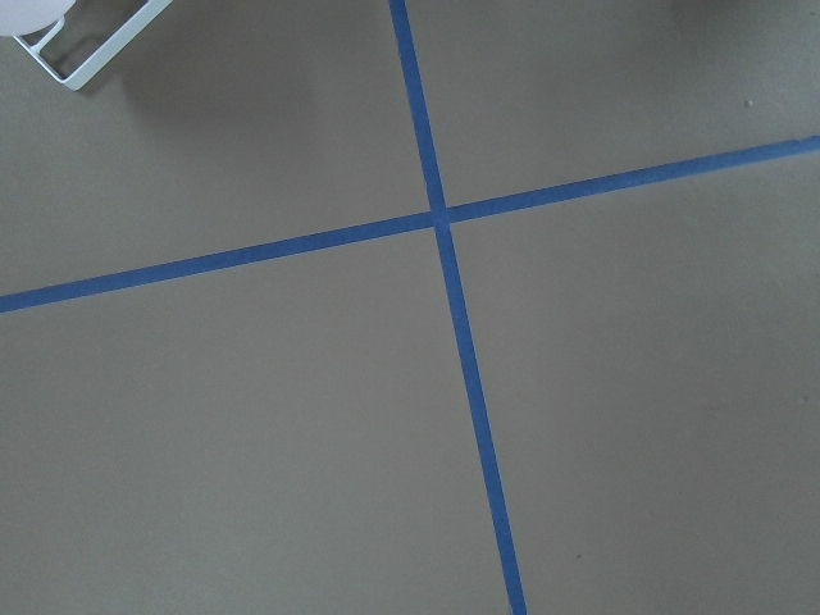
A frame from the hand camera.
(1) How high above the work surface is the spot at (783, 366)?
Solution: Its height is 0 millimetres.
